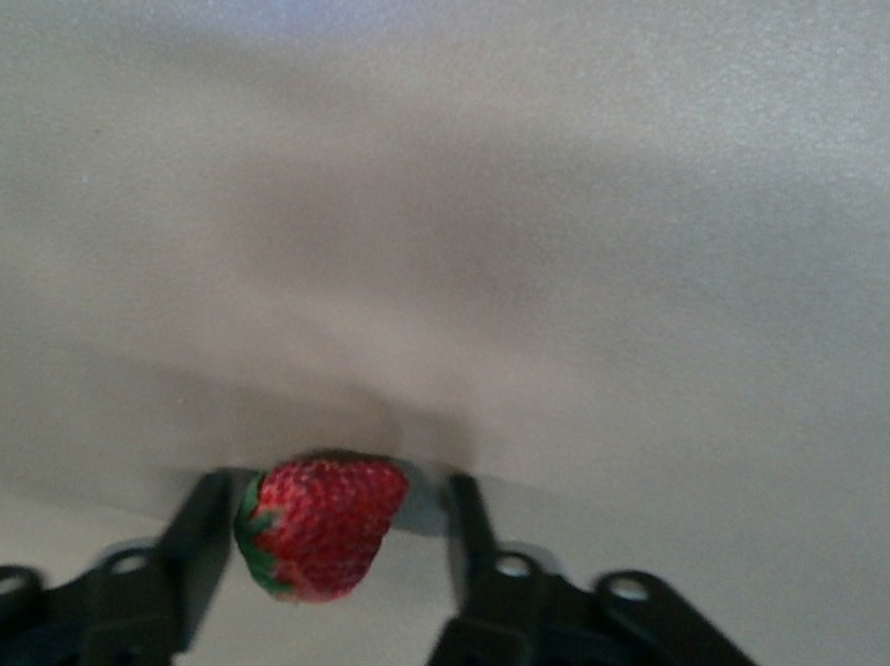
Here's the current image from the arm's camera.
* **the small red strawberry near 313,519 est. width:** 3.3 centimetres
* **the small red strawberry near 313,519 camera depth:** 13.5 centimetres
